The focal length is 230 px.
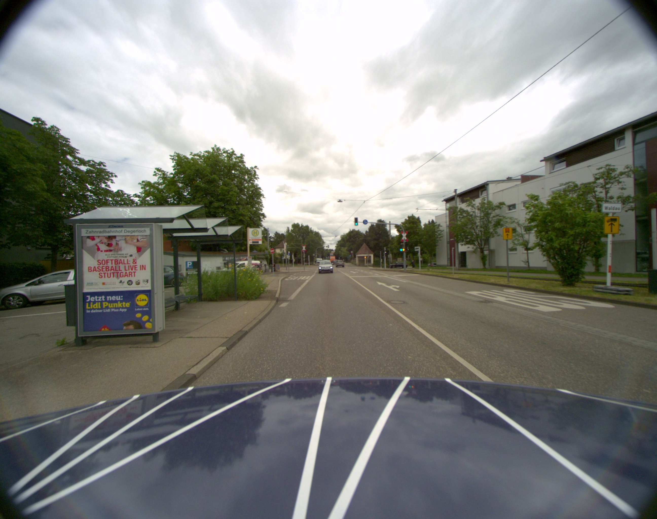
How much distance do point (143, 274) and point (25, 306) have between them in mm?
10134

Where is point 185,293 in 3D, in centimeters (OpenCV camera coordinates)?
(-587, 128, 936)

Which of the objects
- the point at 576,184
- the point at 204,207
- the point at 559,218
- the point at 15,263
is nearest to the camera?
the point at 559,218

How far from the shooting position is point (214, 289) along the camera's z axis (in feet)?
29.2

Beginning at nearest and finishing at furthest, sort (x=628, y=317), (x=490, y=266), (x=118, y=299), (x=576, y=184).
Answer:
(x=118, y=299), (x=628, y=317), (x=576, y=184), (x=490, y=266)

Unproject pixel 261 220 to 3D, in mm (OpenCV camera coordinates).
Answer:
(-10482, -6432, 35593)

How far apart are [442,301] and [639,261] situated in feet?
65.2

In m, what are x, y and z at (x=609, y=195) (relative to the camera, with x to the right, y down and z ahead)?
(21.87, -5.19, 18.04)

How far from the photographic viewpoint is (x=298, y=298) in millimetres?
11070

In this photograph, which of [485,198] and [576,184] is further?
[485,198]

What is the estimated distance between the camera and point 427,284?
14.7 meters

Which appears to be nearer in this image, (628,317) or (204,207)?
(628,317)

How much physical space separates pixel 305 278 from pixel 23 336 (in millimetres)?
17836

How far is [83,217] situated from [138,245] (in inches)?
537

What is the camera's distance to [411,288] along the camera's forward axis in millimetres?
13161

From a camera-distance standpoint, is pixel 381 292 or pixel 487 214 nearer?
pixel 381 292

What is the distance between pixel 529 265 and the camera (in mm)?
22705

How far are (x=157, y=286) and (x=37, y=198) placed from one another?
1113 centimetres

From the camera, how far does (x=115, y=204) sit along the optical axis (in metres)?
15.0

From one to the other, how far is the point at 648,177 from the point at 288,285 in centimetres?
2638

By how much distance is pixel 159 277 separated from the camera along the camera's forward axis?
4.35 metres

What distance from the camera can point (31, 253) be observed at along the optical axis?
16035 millimetres

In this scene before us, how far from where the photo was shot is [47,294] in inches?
372
